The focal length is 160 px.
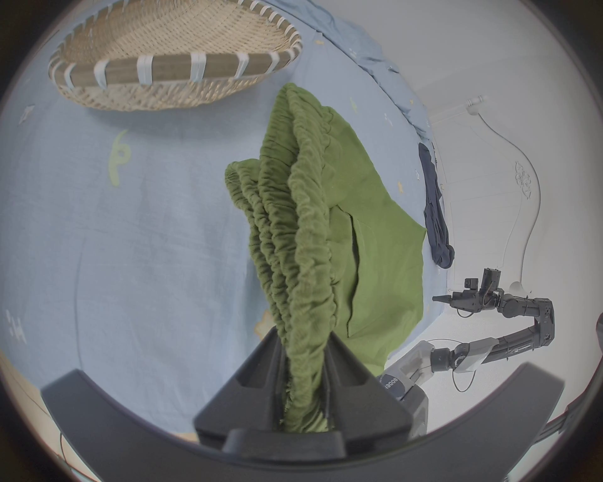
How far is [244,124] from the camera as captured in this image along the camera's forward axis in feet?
0.480

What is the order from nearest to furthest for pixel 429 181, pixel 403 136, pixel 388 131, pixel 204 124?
pixel 204 124, pixel 388 131, pixel 403 136, pixel 429 181

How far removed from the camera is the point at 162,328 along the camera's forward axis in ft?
0.318

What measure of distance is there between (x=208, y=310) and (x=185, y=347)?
4.1 cm

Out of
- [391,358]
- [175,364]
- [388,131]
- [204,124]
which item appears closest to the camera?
[175,364]

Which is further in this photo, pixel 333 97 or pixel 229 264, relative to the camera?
pixel 333 97

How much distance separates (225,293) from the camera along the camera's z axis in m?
0.130

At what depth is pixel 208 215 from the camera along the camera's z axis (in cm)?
12.7

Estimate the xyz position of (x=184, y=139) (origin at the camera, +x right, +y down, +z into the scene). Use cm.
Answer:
(-10.6, -9.3, 11.3)

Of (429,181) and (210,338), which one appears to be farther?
(429,181)

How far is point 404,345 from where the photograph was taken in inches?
13.77

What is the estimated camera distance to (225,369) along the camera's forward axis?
12.0cm

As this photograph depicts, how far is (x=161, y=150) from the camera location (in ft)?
0.336

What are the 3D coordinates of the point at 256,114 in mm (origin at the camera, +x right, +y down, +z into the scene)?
(-51, -146, 154)

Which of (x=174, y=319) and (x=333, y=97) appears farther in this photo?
(x=333, y=97)

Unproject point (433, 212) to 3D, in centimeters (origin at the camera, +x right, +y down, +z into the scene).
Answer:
(52.7, -11.4, 53.6)

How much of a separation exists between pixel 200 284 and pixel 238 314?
0.044 metres

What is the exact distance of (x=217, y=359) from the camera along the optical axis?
0.387ft

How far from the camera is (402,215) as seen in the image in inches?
11.90

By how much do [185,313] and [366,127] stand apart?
17.30 inches

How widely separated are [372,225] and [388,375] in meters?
0.356

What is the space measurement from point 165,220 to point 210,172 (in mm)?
57

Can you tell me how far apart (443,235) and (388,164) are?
1.495ft
